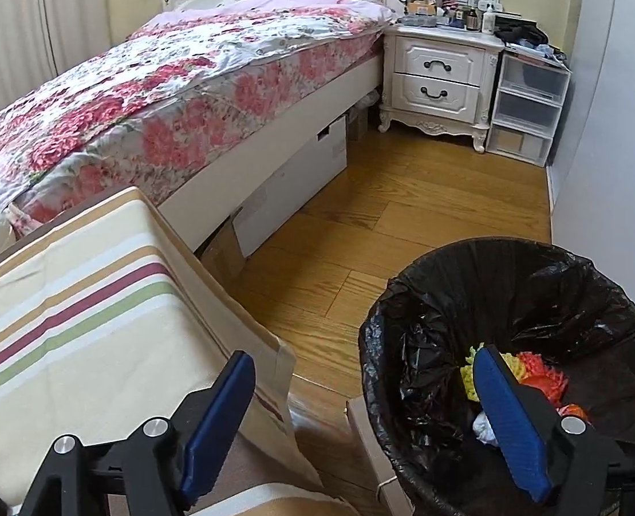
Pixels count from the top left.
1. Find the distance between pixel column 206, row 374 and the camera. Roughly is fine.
Estimated at 16 cm.
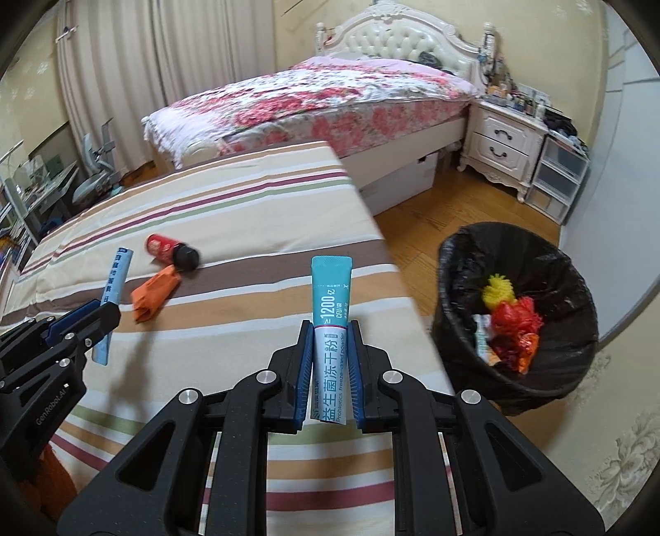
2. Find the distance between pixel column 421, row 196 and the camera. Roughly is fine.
Estimated at 136 cm.
